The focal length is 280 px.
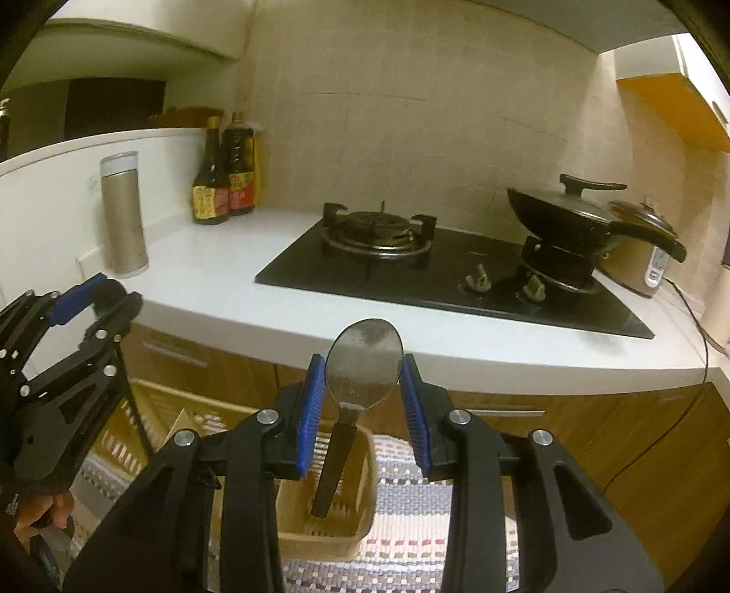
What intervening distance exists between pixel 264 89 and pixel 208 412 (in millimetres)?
862

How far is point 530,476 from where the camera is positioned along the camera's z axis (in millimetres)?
55

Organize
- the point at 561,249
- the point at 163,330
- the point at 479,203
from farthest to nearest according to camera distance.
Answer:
the point at 479,203 → the point at 561,249 → the point at 163,330

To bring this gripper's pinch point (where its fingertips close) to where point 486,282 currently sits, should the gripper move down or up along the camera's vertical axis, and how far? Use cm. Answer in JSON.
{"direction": "up", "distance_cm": 5.5}

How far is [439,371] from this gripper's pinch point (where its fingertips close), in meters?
0.170

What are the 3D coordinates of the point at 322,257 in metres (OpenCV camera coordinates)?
(-0.067, -0.062, 0.447)

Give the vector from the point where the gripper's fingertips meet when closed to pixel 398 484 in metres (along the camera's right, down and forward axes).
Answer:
(0.034, 0.153, 0.103)

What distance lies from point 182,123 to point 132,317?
68.6cm

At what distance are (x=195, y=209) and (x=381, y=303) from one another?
0.536 metres

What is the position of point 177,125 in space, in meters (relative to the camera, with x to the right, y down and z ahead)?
(-0.496, -0.453, 0.517)

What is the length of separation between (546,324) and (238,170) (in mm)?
742

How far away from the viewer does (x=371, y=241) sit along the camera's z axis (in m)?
0.494

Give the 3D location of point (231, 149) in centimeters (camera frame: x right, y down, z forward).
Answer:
(-34.1, -37.4, 59.1)

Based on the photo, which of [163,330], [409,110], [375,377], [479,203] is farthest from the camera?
[479,203]

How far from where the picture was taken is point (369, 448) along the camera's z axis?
13.6 centimetres

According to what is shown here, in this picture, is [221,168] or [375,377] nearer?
[375,377]

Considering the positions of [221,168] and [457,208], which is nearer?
[221,168]

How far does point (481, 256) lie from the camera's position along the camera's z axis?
536 millimetres

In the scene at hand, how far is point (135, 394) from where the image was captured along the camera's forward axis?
0.146 m

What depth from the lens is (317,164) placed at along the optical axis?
733 mm

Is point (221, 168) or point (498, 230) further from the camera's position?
point (498, 230)

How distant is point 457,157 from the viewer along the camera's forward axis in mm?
677

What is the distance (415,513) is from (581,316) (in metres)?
0.379

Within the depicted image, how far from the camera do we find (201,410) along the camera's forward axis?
154 millimetres

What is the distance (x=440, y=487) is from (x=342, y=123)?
81.6 centimetres

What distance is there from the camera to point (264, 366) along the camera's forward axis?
1.060 ft

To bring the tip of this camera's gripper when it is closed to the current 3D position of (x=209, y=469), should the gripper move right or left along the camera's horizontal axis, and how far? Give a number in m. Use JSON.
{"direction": "left", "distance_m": 0.045}
